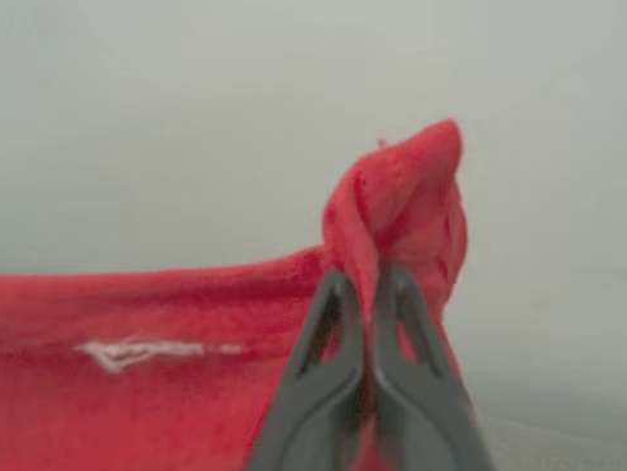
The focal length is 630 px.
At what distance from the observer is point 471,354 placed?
0.63 meters

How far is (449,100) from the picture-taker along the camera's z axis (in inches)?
19.65

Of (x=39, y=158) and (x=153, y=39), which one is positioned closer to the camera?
(x=153, y=39)

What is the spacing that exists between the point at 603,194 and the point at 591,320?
5.22 inches

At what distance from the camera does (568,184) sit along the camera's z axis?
0.50 m

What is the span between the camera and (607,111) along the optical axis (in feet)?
1.51

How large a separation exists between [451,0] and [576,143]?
0.15 m

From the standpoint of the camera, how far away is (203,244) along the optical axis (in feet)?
2.21

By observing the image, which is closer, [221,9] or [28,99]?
[221,9]

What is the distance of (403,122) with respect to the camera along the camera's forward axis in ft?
1.71

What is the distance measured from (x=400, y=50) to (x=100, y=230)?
0.40 meters

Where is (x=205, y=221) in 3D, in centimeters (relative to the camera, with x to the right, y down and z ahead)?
(-11.0, -1.5, 65.6)

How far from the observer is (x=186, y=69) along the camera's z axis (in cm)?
56.7

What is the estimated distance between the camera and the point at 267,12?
0.51 metres

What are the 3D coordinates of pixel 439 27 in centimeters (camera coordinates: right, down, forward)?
(9.5, -15.8, 47.1)

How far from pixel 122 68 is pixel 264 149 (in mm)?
149

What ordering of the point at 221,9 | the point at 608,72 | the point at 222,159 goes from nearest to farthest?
the point at 608,72 → the point at 221,9 → the point at 222,159
